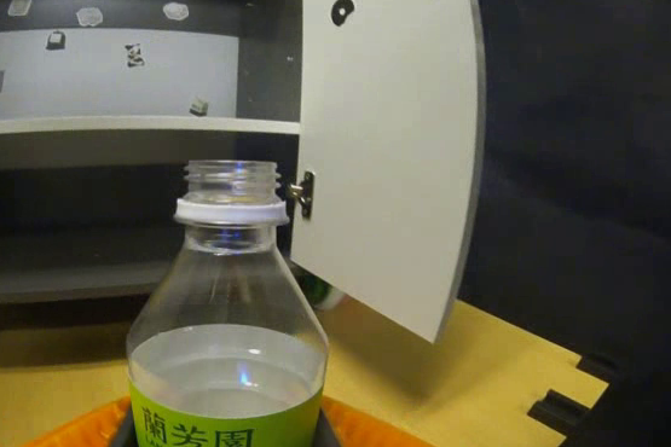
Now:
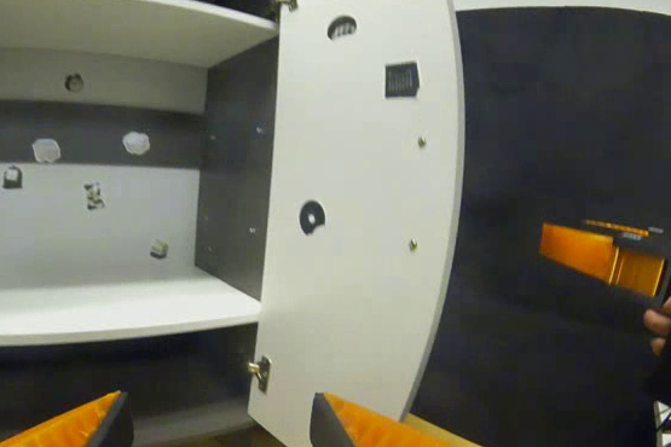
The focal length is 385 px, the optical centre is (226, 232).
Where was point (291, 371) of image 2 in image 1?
[336, 183]
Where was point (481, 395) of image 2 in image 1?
[537, 320]
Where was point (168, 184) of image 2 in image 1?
[208, 47]
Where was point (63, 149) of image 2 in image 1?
[105, 15]
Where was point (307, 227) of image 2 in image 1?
[339, 20]
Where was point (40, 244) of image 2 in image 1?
[79, 102]
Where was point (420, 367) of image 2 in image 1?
[472, 101]
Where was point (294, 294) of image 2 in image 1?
[332, 89]
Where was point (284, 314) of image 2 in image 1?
[324, 116]
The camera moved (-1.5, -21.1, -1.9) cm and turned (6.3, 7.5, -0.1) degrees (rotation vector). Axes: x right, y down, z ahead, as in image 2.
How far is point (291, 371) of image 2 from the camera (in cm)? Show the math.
Same point in image 1: (336, 183)
Lens distortion: too large to triangulate
Estimated depth ≈ 42.9 cm
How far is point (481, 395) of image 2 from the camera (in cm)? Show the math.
Same point in image 1: (537, 320)
Lens distortion: too large to triangulate
Estimated depth ≈ 98.6 cm
